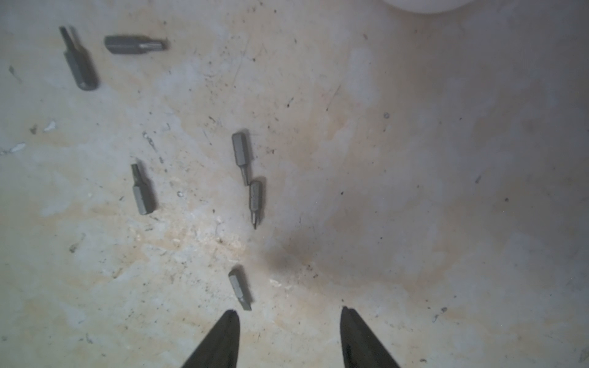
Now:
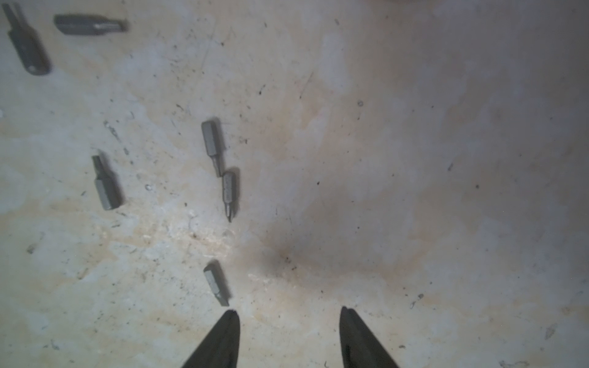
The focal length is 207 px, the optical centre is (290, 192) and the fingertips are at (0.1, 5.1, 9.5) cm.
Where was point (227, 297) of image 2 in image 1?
[249, 301]
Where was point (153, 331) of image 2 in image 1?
[178, 331]
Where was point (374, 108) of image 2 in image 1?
[400, 120]
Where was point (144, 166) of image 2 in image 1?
[177, 174]
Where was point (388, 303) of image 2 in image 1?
[410, 315]
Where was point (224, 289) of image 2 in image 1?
[247, 293]
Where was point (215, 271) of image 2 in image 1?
[239, 276]
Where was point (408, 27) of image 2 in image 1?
[436, 40]
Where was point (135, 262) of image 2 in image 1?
[165, 264]
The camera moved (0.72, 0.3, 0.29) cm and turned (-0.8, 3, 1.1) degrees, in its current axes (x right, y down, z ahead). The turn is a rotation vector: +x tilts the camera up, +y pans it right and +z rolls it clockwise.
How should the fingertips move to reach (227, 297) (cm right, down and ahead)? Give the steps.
Same point in image 1: (249, 301)
Lens distortion: small
Without the rotation = (249, 301) rotated by (0.8, -3, -1.1) degrees = (240, 299)
Parallax in x = 240 - 227 = 13 px
Pixels from centre = 240 - 290 = -50 px
Depth = (focal length * move right - pixels from centre * move ahead) / parallax = (207 * 0.72 - (-50) * 0.29) / 13 = (149.04 - (-14.5)) / 13 = 163.54 / 13 = 12.6 cm
Right of the camera ~ -3.9 cm
Down from the camera ~ 5.9 cm
Offset = (right, down, depth) - fingertips = (-3.9, 5.9, 12.6) - (0.1, 5.1, 9.5) = (-4.0, 0.8, 3.1) cm
Between the fingers? no
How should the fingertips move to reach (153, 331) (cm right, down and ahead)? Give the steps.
Same point in image 1: (178, 331)
Lens distortion: small
Without the rotation = (178, 331) rotated by (0.8, -3, -1.1) degrees = (167, 333)
Parallax in x = 167 - 153 = 14 px
Pixels from centre = 167 - 290 = -123 px
Depth = (focal length * move right - pixels from centre * move ahead) / parallax = (207 * 0.72 - (-123) * 0.29) / 14 = (149.04 - (-35.67)) / 14 = 184.71 / 14 = 13.2 cm
Right of the camera ~ -8.8 cm
Down from the camera ~ 8.3 cm
Offset = (right, down, depth) - fingertips = (-8.8, 8.3, 13.2) - (0.1, 5.1, 9.5) = (-8.9, 3.2, 3.7) cm
Between the fingers? no
